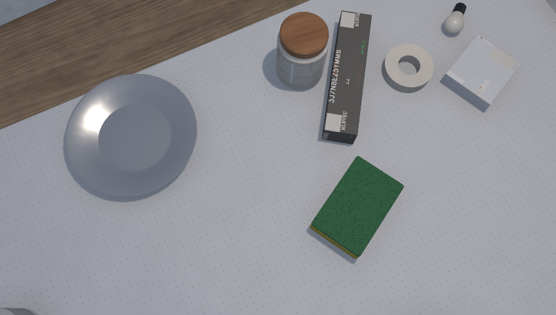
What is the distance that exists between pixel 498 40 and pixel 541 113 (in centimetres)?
12.8

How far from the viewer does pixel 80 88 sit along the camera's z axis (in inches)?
59.68

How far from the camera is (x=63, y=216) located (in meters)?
0.630

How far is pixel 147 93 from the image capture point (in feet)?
2.219

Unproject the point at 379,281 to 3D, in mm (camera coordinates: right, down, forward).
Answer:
(130, 159, 613)

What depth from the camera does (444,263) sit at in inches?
24.47

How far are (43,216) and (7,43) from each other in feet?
3.874

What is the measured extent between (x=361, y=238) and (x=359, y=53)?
25.8 centimetres

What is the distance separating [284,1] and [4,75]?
3.073ft

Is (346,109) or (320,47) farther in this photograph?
(346,109)

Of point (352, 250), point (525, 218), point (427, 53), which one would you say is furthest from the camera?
point (427, 53)

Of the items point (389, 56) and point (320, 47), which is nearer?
point (320, 47)

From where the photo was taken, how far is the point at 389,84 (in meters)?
0.696

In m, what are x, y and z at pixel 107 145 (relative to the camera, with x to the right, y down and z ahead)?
(-0.235, -0.017, 0.658)

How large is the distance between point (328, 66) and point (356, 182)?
0.189 metres

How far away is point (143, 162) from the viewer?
0.651 m

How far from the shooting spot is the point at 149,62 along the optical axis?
5.084 feet

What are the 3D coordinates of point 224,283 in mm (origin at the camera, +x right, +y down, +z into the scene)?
(-68, 160, 608)

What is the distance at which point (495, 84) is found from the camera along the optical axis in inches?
26.55

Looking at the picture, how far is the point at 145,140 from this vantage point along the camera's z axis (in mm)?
661

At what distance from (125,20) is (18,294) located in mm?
1195

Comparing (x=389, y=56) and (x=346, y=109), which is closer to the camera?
(x=346, y=109)

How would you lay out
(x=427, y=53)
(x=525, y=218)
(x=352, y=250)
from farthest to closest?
(x=427, y=53), (x=525, y=218), (x=352, y=250)
